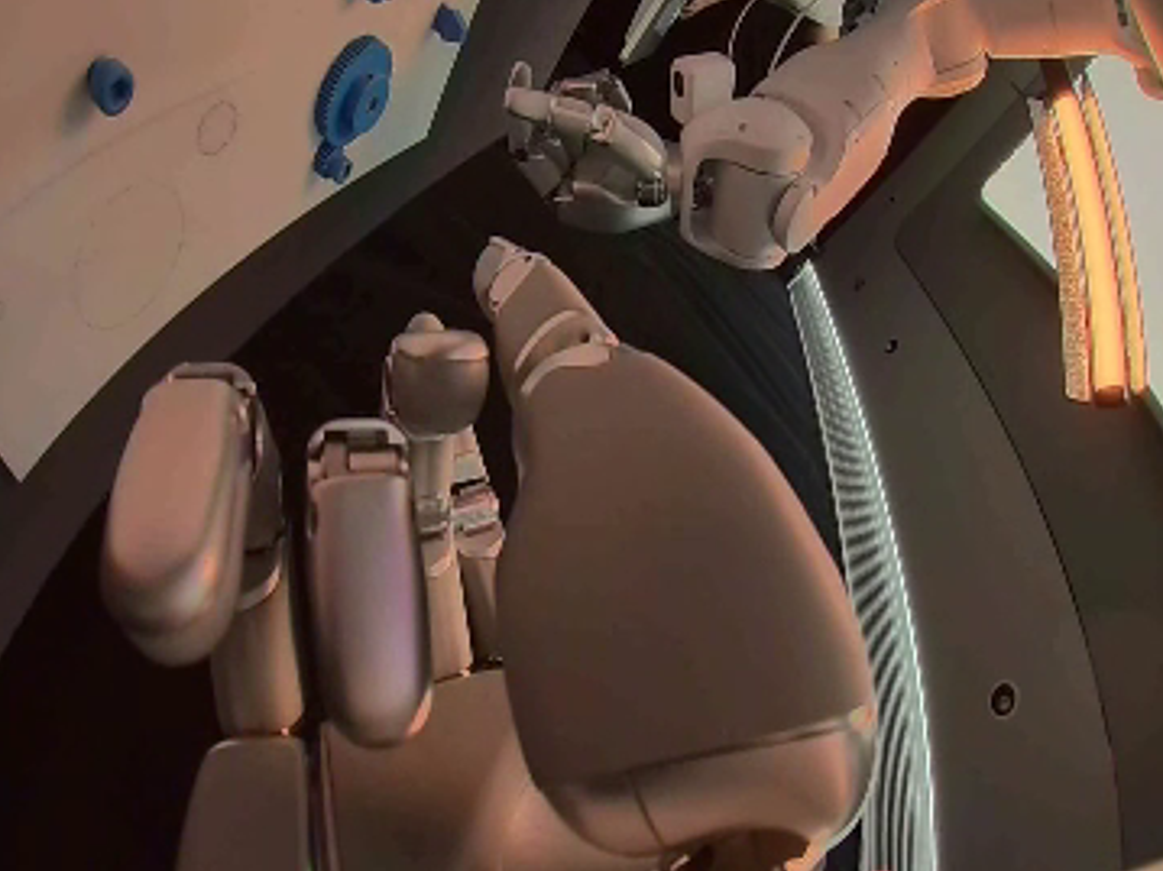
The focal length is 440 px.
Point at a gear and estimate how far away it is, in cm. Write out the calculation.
Location: (361, 82)
Edges: (314, 174), (379, 43)
Size in pixels = sqrt((379 - 314)^2 + (174 - 43)^2) = 146 px
True size ≈ 8.0 cm
Depth = focal length * true size / size in pixels = 440 * 8.0 / 146 = 24.1 cm
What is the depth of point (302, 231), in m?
0.30
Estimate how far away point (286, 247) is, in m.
0.29
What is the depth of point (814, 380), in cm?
215.7
